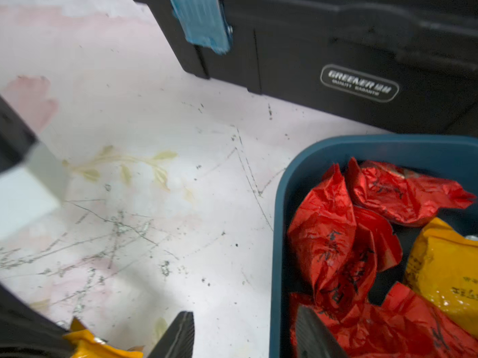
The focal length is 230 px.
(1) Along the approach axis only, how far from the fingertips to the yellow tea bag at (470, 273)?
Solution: 1.7 in
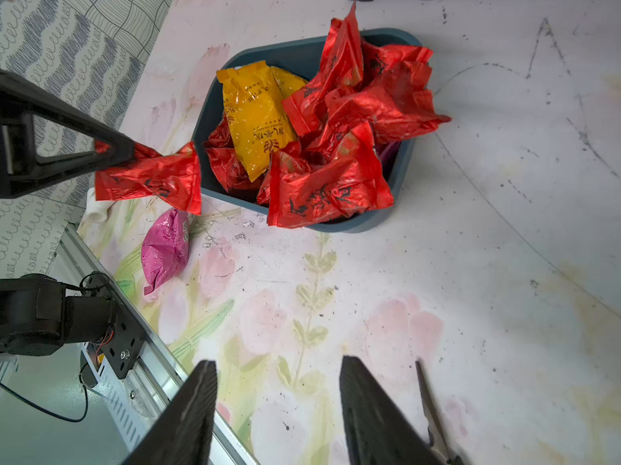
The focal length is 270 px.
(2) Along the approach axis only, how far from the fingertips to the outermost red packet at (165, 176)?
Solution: 5.4 in
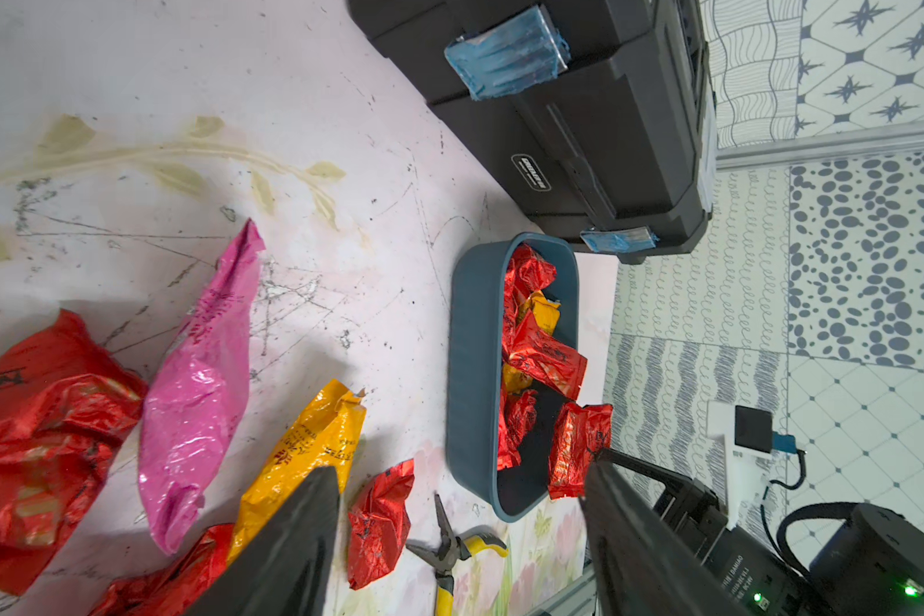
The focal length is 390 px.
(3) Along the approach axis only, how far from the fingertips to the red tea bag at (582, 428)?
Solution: 8.4 in
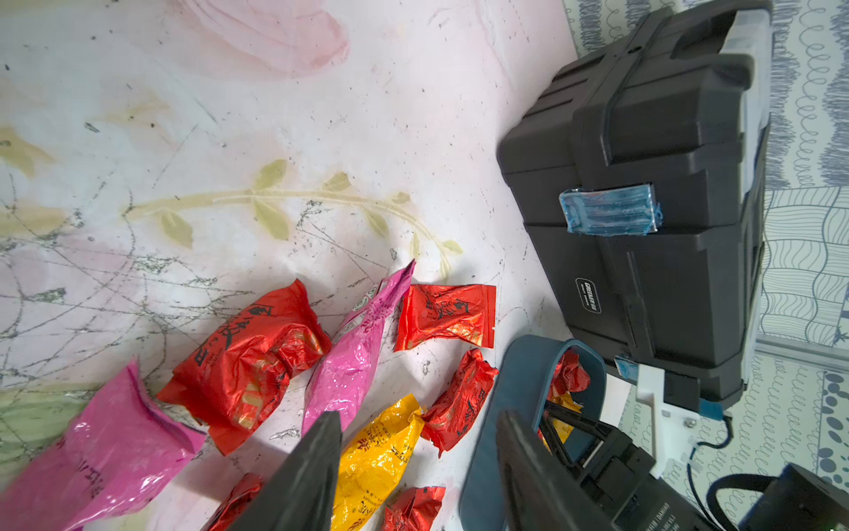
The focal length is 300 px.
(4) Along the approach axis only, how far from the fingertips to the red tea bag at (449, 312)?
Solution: 6.4 in
